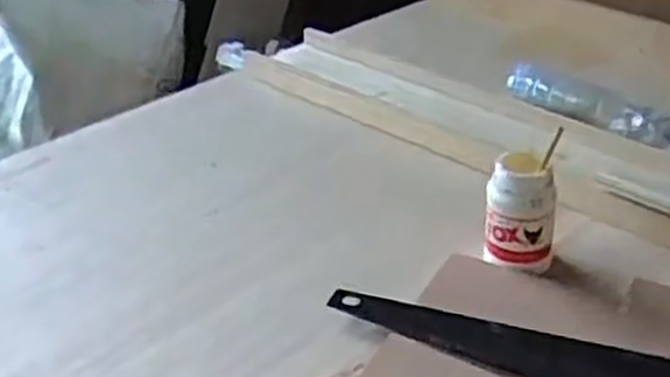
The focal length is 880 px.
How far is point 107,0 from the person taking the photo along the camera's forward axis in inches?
79.02

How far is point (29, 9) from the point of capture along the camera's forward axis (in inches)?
79.70

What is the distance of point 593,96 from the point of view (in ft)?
3.987

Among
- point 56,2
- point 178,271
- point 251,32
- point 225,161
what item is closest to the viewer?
point 178,271

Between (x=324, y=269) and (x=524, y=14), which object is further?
(x=524, y=14)

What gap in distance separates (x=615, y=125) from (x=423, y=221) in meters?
0.301

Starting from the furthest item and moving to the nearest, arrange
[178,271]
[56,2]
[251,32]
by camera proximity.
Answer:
1. [251,32]
2. [56,2]
3. [178,271]

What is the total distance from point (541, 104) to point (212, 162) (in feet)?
1.558

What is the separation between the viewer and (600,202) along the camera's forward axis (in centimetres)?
104.7

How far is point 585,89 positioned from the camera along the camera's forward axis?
1.223 m

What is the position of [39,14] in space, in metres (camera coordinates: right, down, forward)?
(-0.635, -0.381, 2.030)

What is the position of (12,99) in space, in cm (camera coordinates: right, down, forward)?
(-72.5, -20.4, 213.7)

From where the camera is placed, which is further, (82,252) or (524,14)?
(524,14)

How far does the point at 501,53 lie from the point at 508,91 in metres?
0.344

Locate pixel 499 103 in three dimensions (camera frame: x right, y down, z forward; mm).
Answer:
(245, -126, 1285)

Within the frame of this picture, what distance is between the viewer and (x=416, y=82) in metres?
1.364

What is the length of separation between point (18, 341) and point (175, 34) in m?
1.247

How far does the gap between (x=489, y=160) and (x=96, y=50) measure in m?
1.193

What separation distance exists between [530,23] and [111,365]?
0.977 m

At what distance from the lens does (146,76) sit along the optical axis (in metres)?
2.135

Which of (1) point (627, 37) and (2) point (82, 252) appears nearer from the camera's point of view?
(2) point (82, 252)

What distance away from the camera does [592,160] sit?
43.73 inches

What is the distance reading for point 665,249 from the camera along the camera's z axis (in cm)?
100.0
